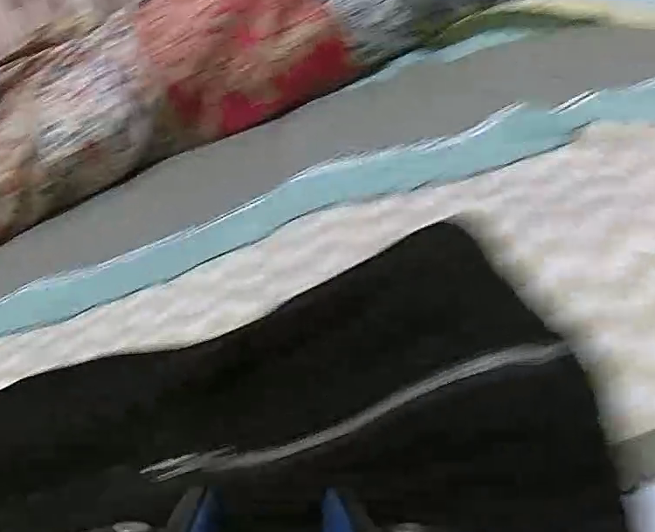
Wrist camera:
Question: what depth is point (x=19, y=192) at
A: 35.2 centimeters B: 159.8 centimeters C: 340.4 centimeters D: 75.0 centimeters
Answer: D

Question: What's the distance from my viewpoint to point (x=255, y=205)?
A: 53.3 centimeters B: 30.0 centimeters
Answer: A

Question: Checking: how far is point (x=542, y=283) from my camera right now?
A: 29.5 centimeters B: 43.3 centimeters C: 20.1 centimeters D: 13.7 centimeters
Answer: A

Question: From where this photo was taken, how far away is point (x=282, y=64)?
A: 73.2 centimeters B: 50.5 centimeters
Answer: A

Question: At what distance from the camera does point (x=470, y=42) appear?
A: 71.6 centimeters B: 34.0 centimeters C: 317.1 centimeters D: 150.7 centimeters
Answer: A

